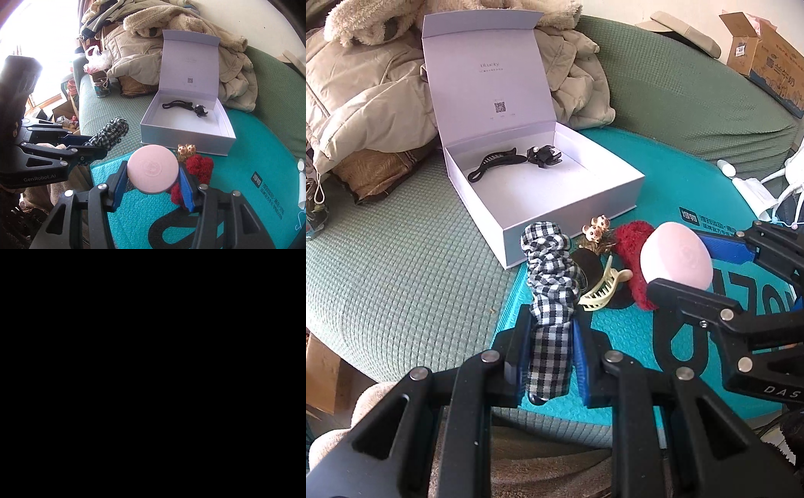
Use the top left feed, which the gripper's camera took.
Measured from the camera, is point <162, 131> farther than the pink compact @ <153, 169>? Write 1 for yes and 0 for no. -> 1
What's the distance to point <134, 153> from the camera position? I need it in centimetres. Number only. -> 11.7
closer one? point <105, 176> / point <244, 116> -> point <105, 176>
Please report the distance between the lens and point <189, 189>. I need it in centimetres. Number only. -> 7.5
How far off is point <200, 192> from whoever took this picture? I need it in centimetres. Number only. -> 7.1
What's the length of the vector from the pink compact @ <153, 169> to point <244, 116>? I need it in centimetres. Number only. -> 49.5
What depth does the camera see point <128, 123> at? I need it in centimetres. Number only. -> 35.7
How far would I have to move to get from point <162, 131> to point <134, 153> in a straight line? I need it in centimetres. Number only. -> 14.3
